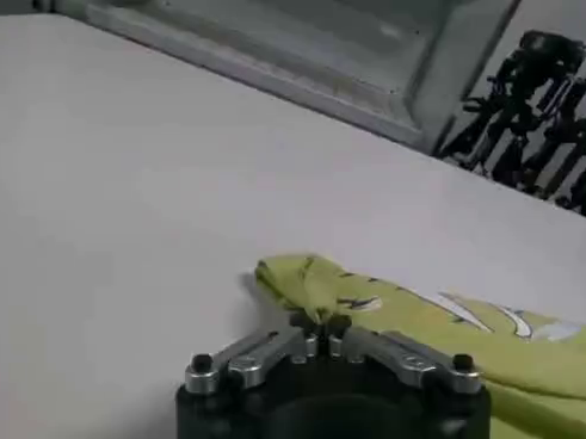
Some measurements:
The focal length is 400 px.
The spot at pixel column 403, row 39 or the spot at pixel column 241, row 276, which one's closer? spot at pixel column 241, row 276
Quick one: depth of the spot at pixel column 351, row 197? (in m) 0.399
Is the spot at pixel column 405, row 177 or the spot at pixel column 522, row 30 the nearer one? spot at pixel column 405, row 177
